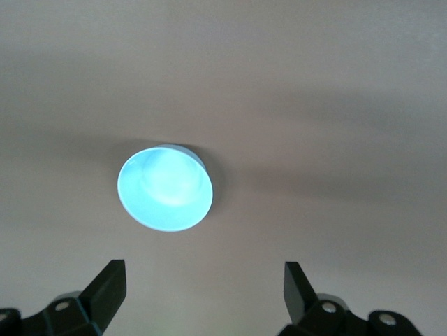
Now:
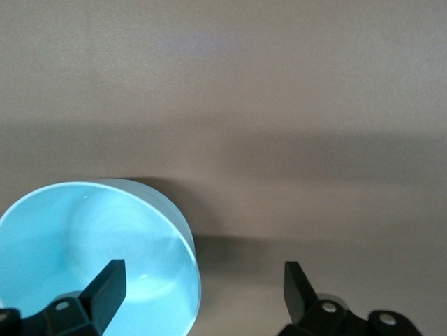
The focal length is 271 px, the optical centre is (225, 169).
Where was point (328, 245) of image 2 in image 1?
[273, 184]
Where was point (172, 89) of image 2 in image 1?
[204, 102]
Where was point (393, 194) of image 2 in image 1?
[306, 162]
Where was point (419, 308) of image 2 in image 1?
[313, 217]
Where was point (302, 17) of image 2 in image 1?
[270, 76]
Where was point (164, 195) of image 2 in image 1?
[194, 153]
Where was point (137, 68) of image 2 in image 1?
[188, 91]
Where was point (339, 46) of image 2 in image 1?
[286, 91]
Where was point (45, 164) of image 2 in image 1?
[134, 133]
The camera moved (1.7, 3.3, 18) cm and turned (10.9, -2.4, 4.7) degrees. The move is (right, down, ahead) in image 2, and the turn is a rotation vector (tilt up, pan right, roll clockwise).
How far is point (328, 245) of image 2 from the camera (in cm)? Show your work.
Same point in image 1: (273, 184)
Lens distortion: small
Corrected for the turn = (273, 184) rotated by (-10.9, 2.4, -4.7) degrees = (290, 233)
Parallax in x = 290 - 328 = -38 px
Pixels from centre = 290 - 225 = 65 px
Depth = (focal length × move right - pixels from centre × move ahead) / parallax = (271 × 1.7 - 65 × 18) / (-38) = (460.7 - 1170) / (-38) = -709.3 / (-38) = 18.7 cm
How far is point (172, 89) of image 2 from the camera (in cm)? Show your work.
Same point in image 1: (204, 102)
Lens distortion: small
Corrected for the turn = (204, 102) rotated by (-10.9, 2.4, -4.7) degrees = (213, 156)
Parallax in y = 156 - 89 = 67 px
Pixels from centre = 156 - 169 = -13 px
Depth = (focal length × move down - pixels from centre × move ahead) / parallax = (271 × 3.3 - (-13) × 18) / 67 = (894.3 - (-234)) / 67 = 1128.3 / 67 = 16.8 cm
